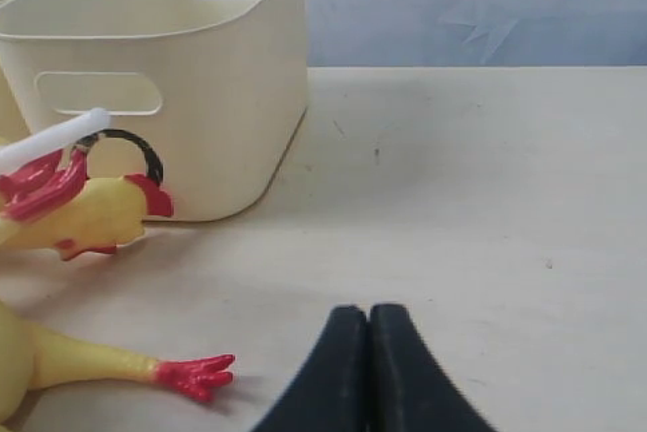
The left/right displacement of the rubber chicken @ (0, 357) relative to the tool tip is 168 millimeters to the left.
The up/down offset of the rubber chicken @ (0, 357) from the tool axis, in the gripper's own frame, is 113 millimeters down.
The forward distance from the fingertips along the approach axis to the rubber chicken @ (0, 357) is 160 millimeters.
